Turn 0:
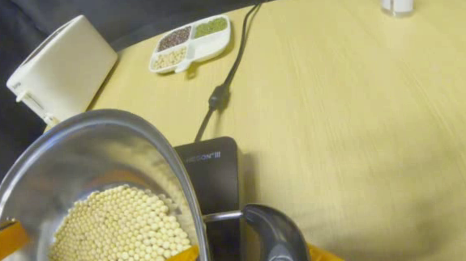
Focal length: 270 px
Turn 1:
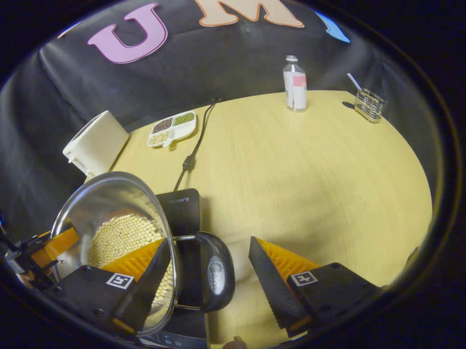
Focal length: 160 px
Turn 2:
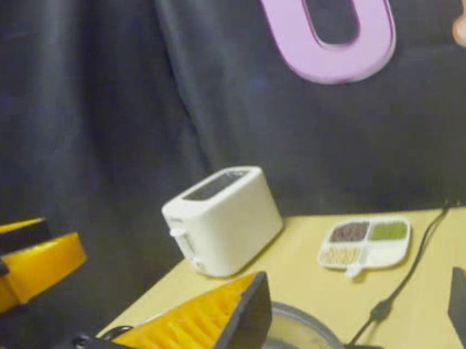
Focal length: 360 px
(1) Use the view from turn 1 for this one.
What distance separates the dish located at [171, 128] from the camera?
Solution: 416 millimetres
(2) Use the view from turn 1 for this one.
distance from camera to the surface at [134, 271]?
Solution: 72 millimetres
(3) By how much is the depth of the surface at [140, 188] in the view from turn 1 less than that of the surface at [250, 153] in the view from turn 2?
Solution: 666 millimetres
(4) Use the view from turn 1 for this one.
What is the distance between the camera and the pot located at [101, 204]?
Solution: 183 millimetres
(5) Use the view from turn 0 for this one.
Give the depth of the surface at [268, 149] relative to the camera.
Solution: 269 millimetres
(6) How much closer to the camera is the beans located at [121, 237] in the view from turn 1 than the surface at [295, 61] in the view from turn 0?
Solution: 168 millimetres
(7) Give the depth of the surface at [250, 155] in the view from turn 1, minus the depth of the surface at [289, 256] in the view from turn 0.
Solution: 220 millimetres
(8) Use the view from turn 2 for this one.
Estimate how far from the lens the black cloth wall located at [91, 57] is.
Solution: 737 millimetres
